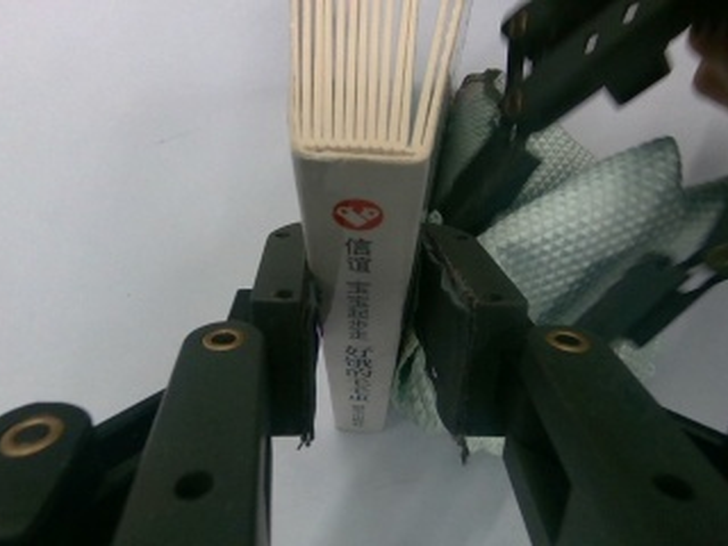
Depth difference? point x=315, y=487 vs. point x=199, y=378.
Estimated 9.1 cm.
Depth difference? point x=483, y=26 vs. point x=540, y=237.
Estimated 13.9 cm.
Camera distance of point x=212, y=396?
It's about 6.3 cm away.
